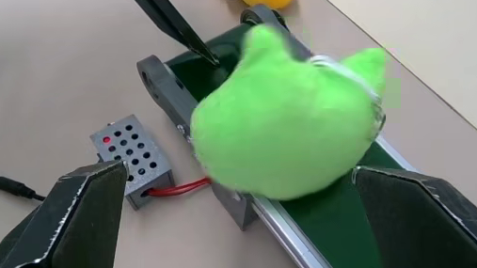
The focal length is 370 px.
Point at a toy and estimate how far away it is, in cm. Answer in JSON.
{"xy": [291, 120], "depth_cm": 17.1}
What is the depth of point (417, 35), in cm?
38.3
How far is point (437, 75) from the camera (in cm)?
35.9
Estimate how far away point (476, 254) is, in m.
0.06
